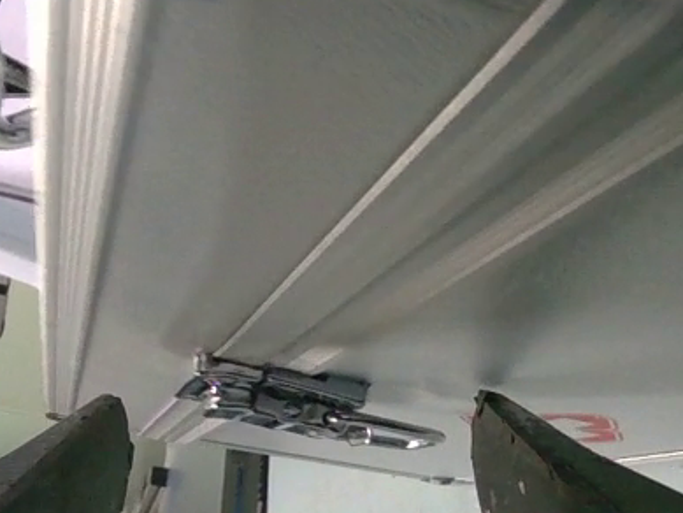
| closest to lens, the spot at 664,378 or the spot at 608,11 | The spot at 608,11. |
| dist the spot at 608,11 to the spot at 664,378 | 3.8 inches. |
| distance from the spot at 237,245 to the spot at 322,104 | 1.4 inches. |
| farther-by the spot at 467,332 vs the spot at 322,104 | 2.1 inches. |
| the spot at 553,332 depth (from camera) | 4.7 inches. |
